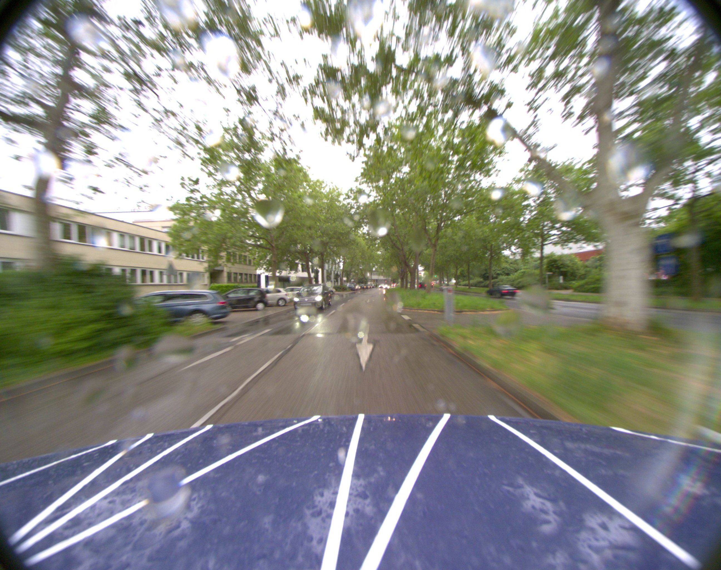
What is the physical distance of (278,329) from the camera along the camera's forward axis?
9.41m

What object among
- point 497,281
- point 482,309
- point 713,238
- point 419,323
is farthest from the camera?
point 497,281

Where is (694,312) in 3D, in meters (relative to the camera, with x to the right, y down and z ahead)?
(17.28, 1.29, 13.15)

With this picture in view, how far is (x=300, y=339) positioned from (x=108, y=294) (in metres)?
4.75

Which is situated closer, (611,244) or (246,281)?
(611,244)

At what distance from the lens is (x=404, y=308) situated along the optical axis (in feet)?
50.3

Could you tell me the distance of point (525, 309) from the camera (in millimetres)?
16097

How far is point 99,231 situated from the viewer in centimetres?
1969

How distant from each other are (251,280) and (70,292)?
130ft

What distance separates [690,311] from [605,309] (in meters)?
13.6

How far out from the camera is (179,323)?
31.4ft

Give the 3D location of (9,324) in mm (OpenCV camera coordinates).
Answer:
(-6633, 693, 4770)

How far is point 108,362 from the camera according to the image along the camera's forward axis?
5.52 m

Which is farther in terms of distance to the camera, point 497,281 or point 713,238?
point 497,281

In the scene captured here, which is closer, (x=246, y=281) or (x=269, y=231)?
(x=269, y=231)

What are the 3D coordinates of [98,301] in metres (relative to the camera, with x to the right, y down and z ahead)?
(-6.20, 0.33, 5.96)

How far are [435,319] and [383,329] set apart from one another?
11.5ft

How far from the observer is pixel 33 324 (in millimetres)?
4774

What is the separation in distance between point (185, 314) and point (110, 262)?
52.4 feet

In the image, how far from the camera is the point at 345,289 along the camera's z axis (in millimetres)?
55435

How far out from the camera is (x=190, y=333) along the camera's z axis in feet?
27.5

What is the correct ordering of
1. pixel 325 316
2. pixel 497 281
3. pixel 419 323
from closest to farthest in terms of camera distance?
pixel 419 323 < pixel 325 316 < pixel 497 281

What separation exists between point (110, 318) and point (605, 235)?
11.7 m
